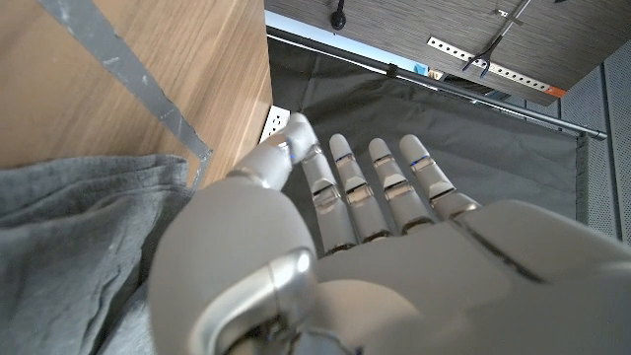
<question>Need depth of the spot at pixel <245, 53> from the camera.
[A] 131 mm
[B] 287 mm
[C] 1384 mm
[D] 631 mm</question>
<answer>B</answer>
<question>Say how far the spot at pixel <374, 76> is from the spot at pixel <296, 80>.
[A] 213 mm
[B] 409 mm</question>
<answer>A</answer>
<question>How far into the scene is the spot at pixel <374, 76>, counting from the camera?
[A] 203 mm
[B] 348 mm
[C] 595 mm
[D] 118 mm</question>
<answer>C</answer>
